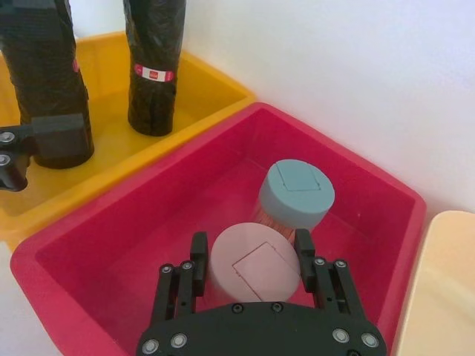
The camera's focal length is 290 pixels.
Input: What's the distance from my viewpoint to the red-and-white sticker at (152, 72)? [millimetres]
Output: Roughly 253 mm.
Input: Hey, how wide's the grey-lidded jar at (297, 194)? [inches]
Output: Around 1.7 in across.
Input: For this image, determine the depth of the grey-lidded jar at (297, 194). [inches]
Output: That's 7.3 in.
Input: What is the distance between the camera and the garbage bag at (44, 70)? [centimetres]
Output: Approximately 19.0 cm.
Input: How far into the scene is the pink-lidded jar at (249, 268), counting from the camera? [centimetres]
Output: The pink-lidded jar at (249, 268) sits about 13.6 cm away.
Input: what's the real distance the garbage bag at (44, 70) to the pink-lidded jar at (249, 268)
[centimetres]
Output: 18.3 cm
